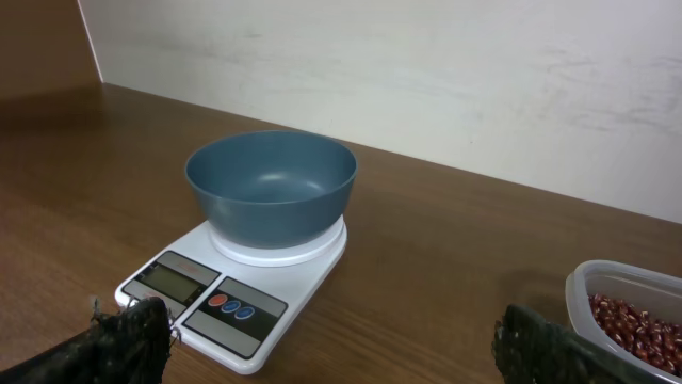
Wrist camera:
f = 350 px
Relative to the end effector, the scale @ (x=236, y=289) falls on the left.
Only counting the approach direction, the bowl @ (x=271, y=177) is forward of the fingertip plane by 32.0 cm.
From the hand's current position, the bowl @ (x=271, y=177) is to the left.
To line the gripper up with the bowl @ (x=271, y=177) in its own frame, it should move 8.4 cm left and 8.9 cm down.
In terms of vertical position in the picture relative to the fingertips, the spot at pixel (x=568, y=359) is further down.
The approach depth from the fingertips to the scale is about 16.8 cm.
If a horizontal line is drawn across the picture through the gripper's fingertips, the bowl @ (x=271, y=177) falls above it.
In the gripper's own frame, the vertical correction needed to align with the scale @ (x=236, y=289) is 13.4 cm down.
